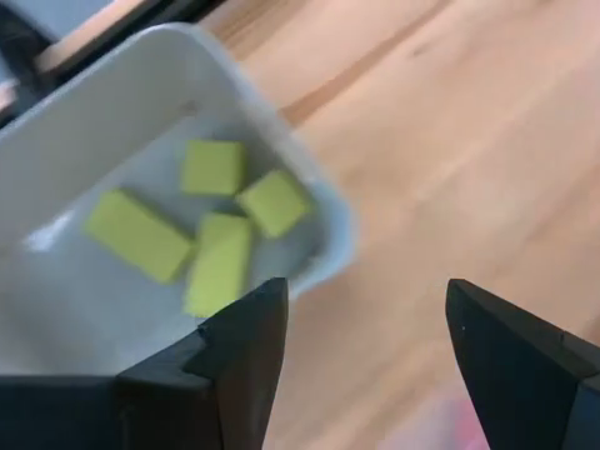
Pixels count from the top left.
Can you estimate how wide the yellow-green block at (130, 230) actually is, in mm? I'd estimate 33 mm.
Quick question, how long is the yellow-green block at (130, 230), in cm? close to 6.2 cm
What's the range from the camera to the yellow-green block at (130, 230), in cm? 23.6 cm.
